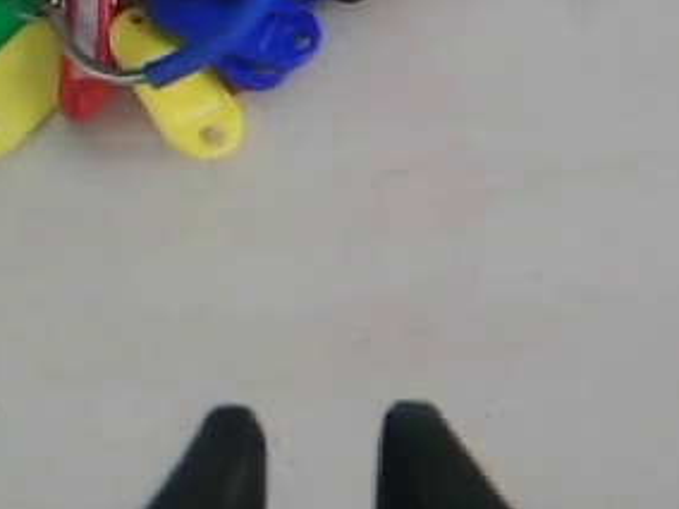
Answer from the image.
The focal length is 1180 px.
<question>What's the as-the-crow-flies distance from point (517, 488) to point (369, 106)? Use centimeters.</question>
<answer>10.1</answer>
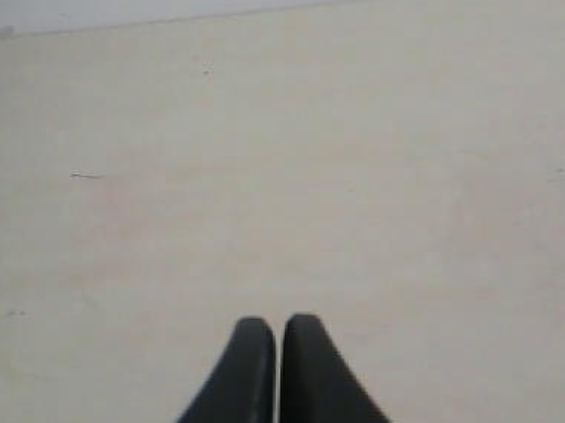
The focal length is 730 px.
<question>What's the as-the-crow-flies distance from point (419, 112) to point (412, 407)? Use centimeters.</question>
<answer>24.4</answer>
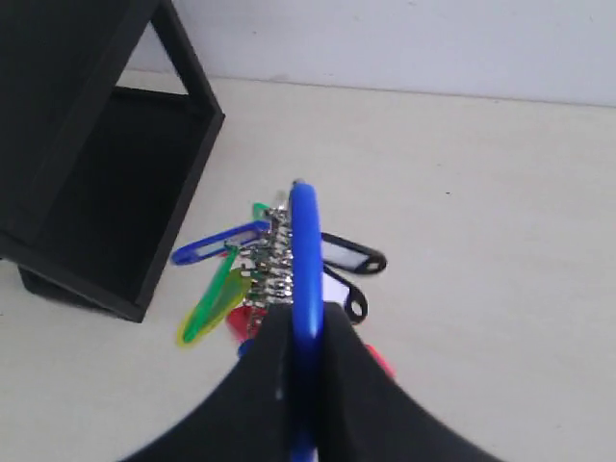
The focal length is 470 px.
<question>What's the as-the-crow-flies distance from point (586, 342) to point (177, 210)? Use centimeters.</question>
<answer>35.6</answer>
